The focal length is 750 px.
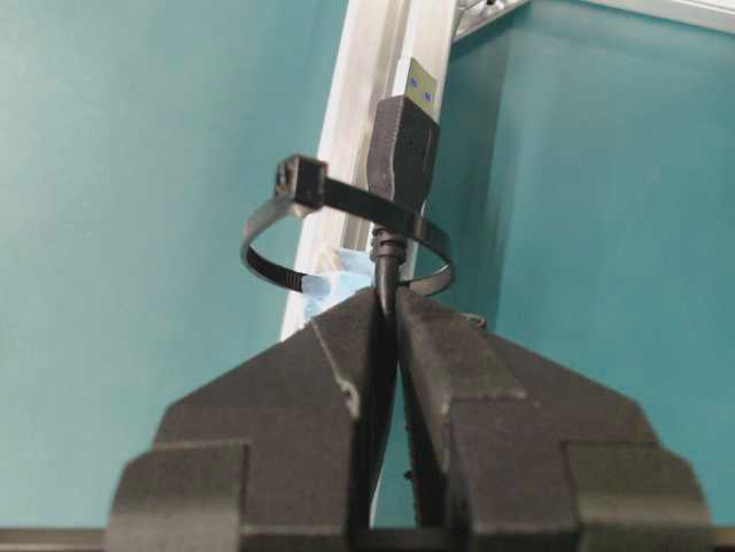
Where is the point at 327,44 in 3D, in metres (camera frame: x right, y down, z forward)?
(-0.010, -0.073, 0.225)

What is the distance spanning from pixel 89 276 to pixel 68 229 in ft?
0.048

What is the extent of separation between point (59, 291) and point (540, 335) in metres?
0.132

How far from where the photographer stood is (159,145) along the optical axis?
21.2 cm

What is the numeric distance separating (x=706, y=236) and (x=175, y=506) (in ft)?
0.646

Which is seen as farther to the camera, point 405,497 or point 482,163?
point 482,163

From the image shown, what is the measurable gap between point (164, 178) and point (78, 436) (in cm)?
7.3

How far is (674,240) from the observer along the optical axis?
219mm

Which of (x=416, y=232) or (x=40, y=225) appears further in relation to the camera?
(x=40, y=225)

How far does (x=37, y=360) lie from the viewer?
195 mm

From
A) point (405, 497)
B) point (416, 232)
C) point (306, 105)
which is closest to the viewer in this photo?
point (416, 232)

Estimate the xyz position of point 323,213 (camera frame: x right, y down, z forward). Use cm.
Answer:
(-0.9, -1.7, 17.7)

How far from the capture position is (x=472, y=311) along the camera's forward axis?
208mm

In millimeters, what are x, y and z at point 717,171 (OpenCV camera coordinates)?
(107, -35, 226)

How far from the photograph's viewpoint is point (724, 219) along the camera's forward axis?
22.2 cm

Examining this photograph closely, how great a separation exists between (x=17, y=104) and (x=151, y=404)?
0.094 metres

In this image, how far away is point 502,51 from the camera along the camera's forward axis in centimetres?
22.9

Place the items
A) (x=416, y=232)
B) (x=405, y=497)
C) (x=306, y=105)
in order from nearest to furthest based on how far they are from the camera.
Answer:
(x=416, y=232), (x=405, y=497), (x=306, y=105)

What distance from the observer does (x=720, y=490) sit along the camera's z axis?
20.1 cm

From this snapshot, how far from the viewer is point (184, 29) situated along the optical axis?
0.729 ft

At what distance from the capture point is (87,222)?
20.5 centimetres

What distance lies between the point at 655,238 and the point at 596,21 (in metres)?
0.072
